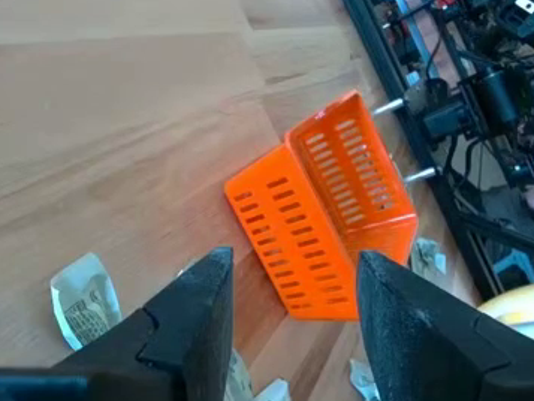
<question>remaining fingertip advance to the orange bin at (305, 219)?</question>
<answer>13.0 cm more.</answer>
<question>Sideways, where's the orange bin compared to the fingertips?</question>
<answer>Approximately 1.4 cm to the right.</answer>
